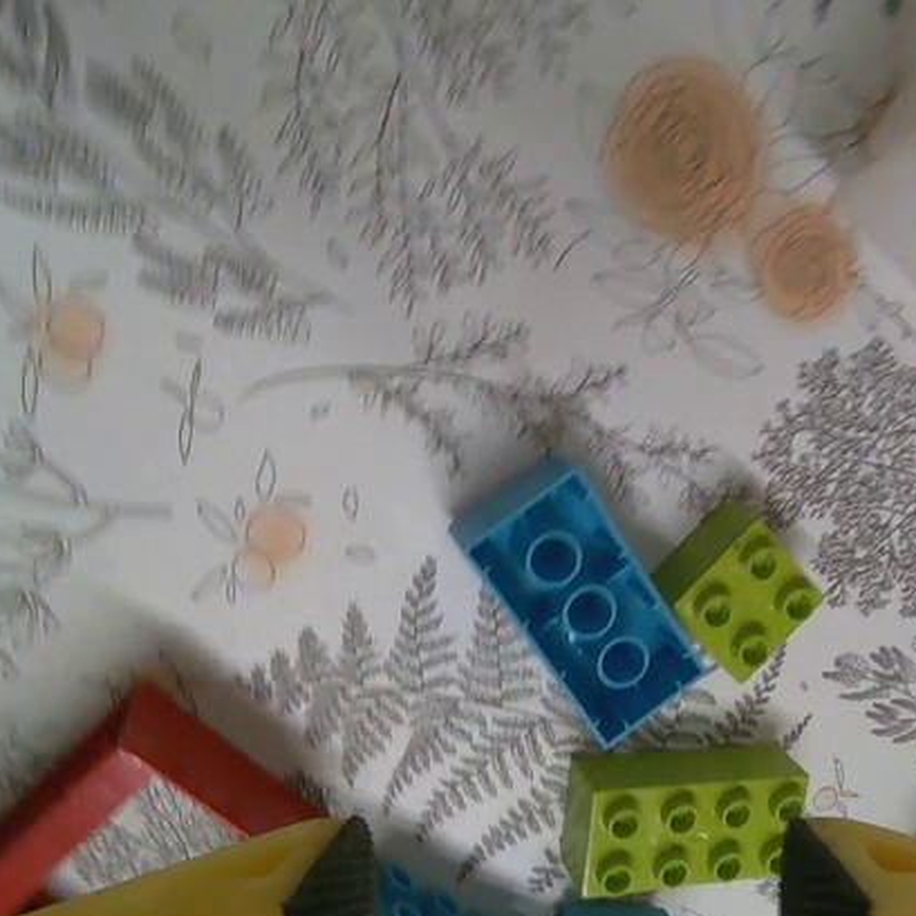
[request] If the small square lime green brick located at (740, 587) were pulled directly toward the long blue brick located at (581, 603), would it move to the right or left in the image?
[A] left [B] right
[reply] A
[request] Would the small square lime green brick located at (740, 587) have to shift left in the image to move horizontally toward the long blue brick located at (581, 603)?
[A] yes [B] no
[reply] A
